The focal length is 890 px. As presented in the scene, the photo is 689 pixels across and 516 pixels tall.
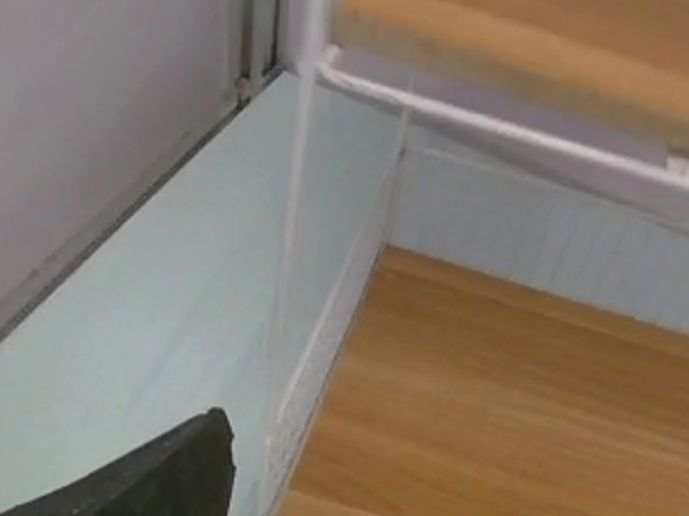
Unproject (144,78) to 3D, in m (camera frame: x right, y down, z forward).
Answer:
(-0.115, -0.105, 0.560)

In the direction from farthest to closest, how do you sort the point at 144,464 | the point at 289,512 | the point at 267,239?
the point at 267,239, the point at 289,512, the point at 144,464

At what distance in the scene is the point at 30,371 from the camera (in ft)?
1.45

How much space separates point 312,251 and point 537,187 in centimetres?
16.8

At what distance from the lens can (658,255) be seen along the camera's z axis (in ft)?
1.83

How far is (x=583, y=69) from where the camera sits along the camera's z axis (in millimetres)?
228

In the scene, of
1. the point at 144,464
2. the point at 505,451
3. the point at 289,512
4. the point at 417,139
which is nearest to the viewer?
the point at 144,464

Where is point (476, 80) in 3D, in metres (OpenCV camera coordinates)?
(0.034, -0.045, 0.230)

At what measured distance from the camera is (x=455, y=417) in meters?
0.43

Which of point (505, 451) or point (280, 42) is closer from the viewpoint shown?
point (505, 451)

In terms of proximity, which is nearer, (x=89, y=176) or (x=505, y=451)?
(x=505, y=451)

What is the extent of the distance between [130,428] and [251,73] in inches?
12.57

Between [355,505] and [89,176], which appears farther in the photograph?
[89,176]

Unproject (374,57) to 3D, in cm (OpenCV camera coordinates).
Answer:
(0.8, -5.1, 23.4)

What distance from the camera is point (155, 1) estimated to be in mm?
542

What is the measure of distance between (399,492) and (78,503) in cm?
30.3

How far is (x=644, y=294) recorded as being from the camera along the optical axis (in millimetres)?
528

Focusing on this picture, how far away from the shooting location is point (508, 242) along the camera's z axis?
0.55 m

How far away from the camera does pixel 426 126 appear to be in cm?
63.0

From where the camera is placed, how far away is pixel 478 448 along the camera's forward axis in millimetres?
419

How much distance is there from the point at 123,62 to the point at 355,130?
0.15 metres

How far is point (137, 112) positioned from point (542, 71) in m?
0.38

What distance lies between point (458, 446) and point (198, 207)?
216 millimetres
